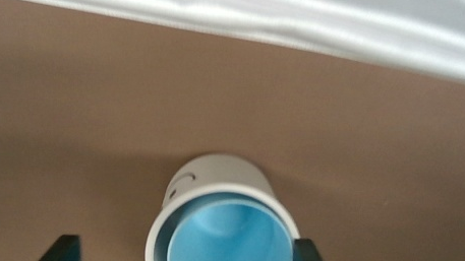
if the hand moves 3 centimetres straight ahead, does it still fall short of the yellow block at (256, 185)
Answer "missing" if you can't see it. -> missing
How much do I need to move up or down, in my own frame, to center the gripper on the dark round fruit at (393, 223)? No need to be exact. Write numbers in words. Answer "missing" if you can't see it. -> missing
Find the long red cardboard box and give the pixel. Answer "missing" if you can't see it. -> missing
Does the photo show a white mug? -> Yes
